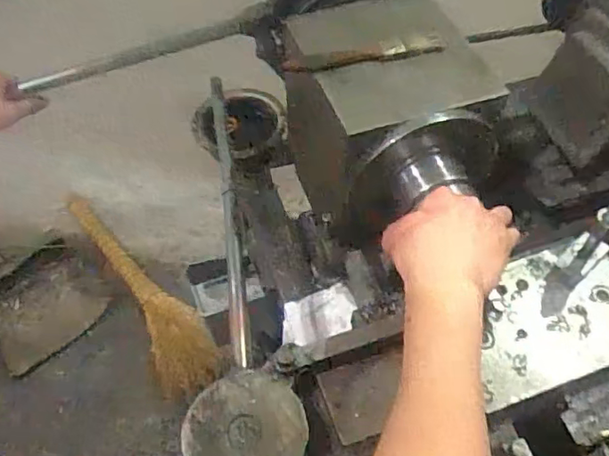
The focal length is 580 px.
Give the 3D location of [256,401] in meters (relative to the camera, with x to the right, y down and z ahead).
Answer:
(-0.041, 0.147, 0.493)

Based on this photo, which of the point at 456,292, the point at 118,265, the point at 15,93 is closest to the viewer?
the point at 456,292

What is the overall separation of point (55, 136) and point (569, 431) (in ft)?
5.96

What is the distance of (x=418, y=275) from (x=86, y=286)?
1.36 m

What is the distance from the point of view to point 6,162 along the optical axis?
71.89 inches

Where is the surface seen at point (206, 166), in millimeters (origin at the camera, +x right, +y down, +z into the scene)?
(-311, -197, 1850)

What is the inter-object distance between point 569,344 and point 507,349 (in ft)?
0.17

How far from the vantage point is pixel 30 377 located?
1.46m

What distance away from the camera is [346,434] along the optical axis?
49.2 cm

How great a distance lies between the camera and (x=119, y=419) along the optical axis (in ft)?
4.59

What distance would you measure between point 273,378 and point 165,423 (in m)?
1.01

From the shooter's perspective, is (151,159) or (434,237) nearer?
(434,237)

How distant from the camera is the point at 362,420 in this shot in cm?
49.2

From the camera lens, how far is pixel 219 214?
1771 millimetres

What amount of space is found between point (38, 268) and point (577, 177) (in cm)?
139.9

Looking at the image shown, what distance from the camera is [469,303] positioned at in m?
0.40

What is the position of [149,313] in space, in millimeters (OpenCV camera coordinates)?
(-407, 223, 1526)

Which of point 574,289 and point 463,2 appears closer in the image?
point 574,289

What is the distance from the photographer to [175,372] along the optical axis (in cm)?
144.7

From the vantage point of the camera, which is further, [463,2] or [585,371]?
[463,2]

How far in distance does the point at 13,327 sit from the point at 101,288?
23.6 cm

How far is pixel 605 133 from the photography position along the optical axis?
26.35 inches

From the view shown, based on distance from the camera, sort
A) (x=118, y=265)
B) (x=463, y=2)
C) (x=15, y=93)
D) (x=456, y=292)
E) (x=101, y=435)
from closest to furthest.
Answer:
(x=456, y=292), (x=15, y=93), (x=463, y=2), (x=101, y=435), (x=118, y=265)
